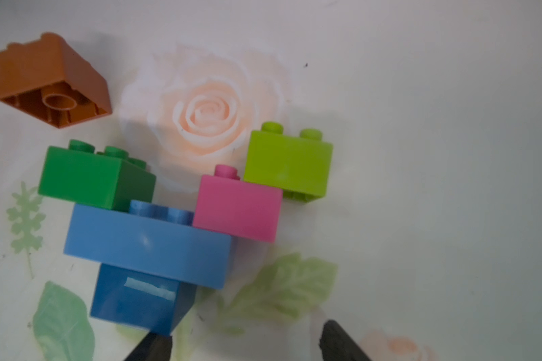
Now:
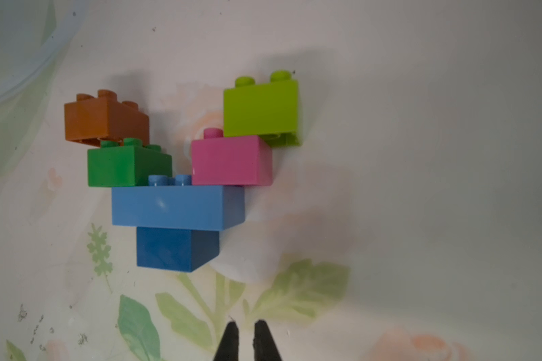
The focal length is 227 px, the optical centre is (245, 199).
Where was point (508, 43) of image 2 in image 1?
[477, 87]
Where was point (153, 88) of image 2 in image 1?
[147, 40]
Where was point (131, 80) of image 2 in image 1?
[120, 23]
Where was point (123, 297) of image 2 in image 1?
[49, 285]
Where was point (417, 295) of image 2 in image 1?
[397, 297]
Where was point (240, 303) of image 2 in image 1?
[214, 299]
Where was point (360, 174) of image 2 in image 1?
[357, 173]
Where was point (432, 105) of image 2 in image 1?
[422, 123]
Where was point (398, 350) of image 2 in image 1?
[376, 354]
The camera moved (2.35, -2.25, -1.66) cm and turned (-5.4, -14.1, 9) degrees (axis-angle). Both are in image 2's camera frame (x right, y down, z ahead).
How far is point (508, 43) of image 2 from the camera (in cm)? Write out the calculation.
Match in image 1: (477, 87)
Lens distortion: small, but non-square pixels can throw off triangulation
Estimated depth: about 9.8 cm
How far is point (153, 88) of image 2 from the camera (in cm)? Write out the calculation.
Match in image 1: (147, 40)
Lens distortion: small, but non-square pixels can throw off triangulation
Estimated depth: about 15.2 cm
